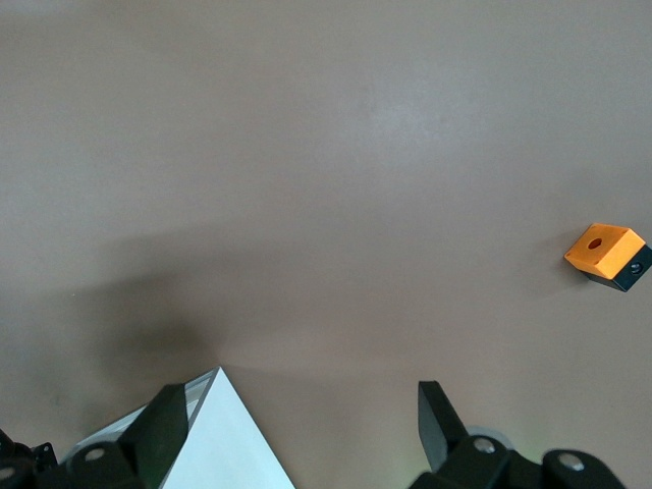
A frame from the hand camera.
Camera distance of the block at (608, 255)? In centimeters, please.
56.0 centimeters.

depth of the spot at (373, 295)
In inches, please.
25.0 inches.

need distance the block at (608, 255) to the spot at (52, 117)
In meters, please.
0.829 meters.

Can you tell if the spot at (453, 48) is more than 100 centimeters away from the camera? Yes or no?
No.

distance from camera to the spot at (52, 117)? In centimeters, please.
56.9 centimeters.

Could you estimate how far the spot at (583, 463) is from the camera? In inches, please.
3.7 inches.

